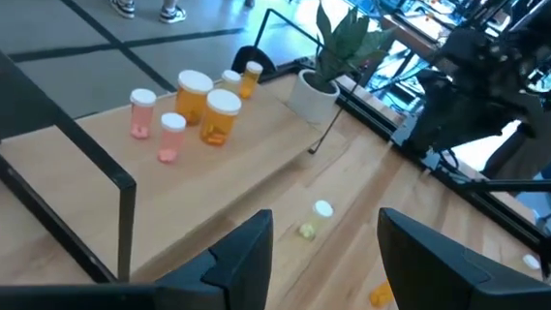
How far would my fingertips travel in a straight line to get to the small pinkish bottle at (171, 120)?
=> 29.1 centimeters.
How far must the jaws travel forward to reach the level of the pale yellowish medicine bottle at (322, 213)?
=> 27.0 centimeters.
